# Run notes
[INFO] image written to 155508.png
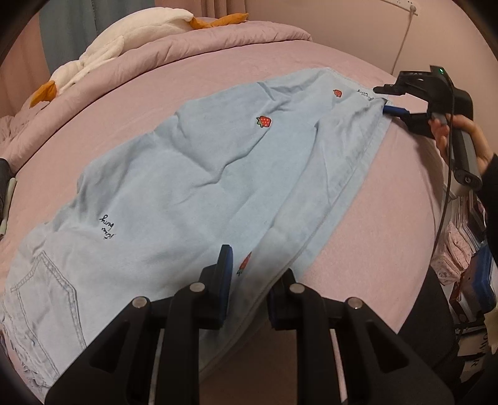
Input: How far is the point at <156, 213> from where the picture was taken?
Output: 5.4 inches
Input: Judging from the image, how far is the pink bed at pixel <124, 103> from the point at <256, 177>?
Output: 12.9 inches
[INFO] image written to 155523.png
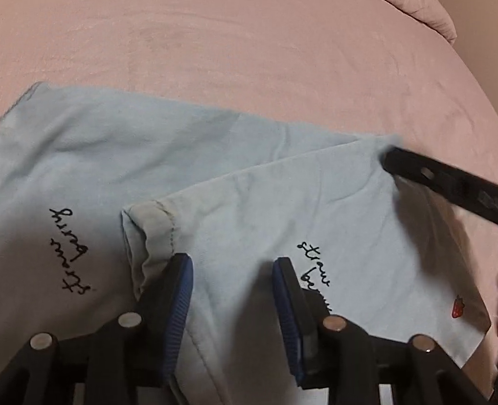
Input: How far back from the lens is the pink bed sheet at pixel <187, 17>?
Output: 7.3 inches
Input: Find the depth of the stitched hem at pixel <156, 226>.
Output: 4.4 inches
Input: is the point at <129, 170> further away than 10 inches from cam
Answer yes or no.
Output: no
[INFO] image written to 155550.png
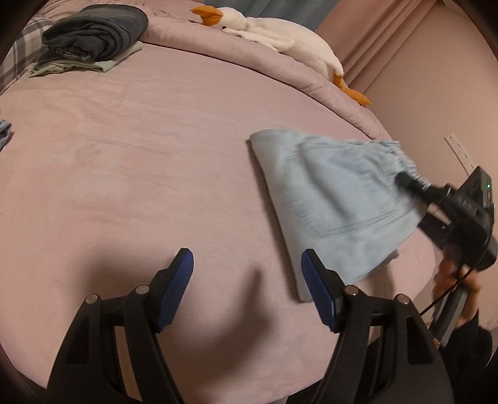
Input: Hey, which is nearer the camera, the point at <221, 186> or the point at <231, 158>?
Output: the point at <221, 186>
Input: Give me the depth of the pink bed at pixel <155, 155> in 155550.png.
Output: 6.9 inches
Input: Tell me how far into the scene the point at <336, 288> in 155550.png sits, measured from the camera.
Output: 2.9 inches
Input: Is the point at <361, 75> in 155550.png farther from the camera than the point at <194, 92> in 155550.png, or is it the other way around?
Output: the point at <361, 75> in 155550.png
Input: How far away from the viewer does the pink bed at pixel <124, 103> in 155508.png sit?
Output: 10.8 inches
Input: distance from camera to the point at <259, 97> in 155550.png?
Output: 14.5 inches
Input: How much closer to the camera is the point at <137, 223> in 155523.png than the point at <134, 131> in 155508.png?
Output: 4.1 inches
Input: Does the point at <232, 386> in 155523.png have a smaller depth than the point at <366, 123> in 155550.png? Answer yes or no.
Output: yes
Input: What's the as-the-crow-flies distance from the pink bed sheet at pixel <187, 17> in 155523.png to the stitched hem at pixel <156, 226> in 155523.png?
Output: 6.5 inches
